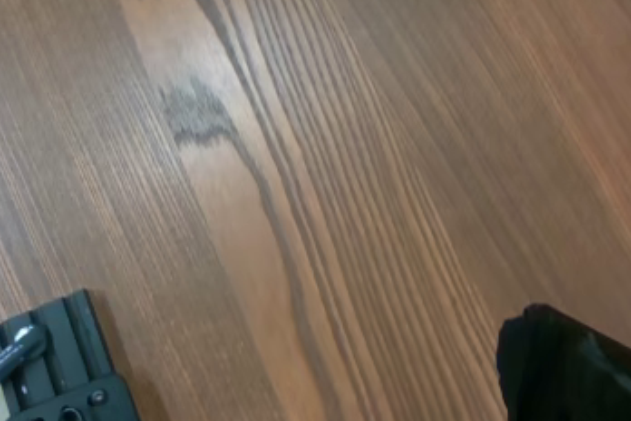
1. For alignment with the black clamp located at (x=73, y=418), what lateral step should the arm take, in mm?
About 88 millimeters to the left, I think.
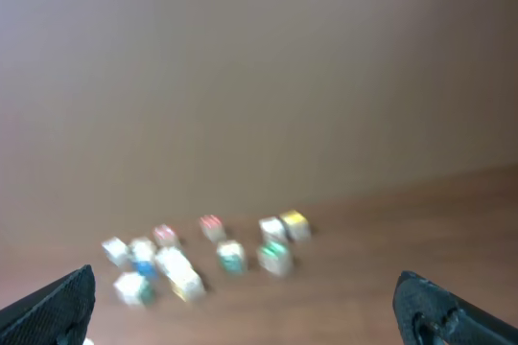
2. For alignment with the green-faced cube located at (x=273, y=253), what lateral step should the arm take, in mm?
About 40 millimeters to the right, I think.
